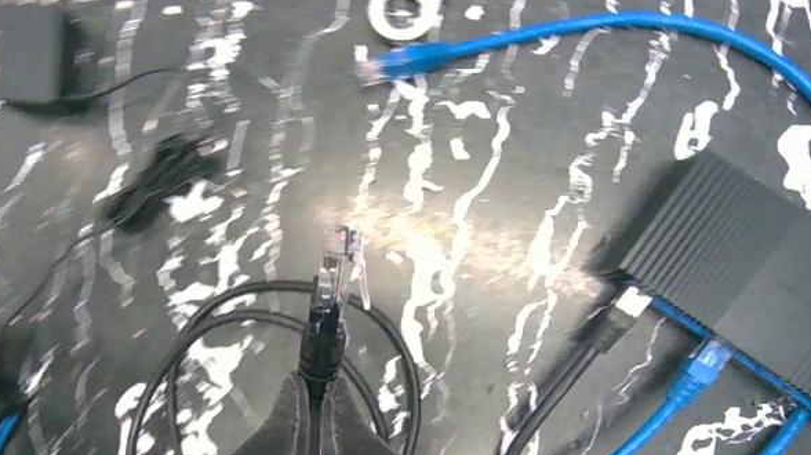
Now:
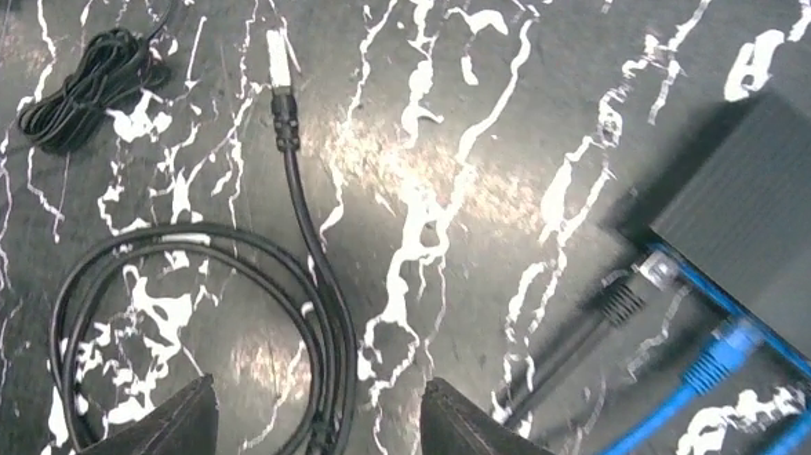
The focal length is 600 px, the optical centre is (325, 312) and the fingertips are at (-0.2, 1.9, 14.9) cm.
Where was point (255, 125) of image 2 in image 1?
[288, 202]
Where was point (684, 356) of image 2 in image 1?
[669, 378]
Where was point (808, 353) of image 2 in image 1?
[772, 366]
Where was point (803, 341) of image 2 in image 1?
[765, 356]
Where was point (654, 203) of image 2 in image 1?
[625, 247]
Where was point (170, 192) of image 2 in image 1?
[217, 260]
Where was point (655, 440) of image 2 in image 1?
out of view
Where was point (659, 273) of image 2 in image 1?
[633, 305]
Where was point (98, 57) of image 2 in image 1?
[161, 157]
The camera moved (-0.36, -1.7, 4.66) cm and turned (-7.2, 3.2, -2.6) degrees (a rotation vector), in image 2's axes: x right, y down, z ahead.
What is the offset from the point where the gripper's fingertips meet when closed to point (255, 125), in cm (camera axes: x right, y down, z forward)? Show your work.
In image 1: (288, 202)
Lens distortion: small
With the camera's turn undone = (288, 202) rotated by (7.2, -3.2, 2.6) degrees = (259, 119)
Shift in y = 119 − 125 = -6 px, too small to triangulate
Estimated depth ≈ 25.2 cm
Right of the camera = (x − centre x) × depth / focal length = (255 − 325) × 25.2 / 600 = -2.9 cm
Down from the camera = (y − centre y) × depth / focal length = (125 − 312) × 25.2 / 600 = -7.9 cm
From the fingertips = (right, down, depth) − fingertips = (-2.9, -7.9, 25.2) − (-0.2, 1.9, 14.9) = (-2.7, -9.8, 10.3) cm
Between the fingers? no
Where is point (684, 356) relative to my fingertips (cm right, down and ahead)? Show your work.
In image 1: (669, 378)
Lens distortion: small
With the camera's turn undone = (669, 378) rotated by (7.2, -3.2, 2.6) degrees = (622, 316)
Shift in x = 622 − 684 = -62 px
Pixels from centre = 622 − 325 = 297 px
Depth = (focal length × move right − pixels from centre × move ahead) / shift = (600 × (-0.36) − 297 × 4.66) / (-62) = (-216 − 1384.02) / (-62) = -1600.02 / (-62) = 25.8 cm
Right of the camera ≈ 15.6 cm
Down from the camera ≈ 1.9 cm
From the fingertips = (right, down, depth) − fingertips = (15.6, 1.9, 25.8) − (-0.2, 1.9, 14.9) = (15.8, 0.0, 10.9) cm
Between the fingers? no
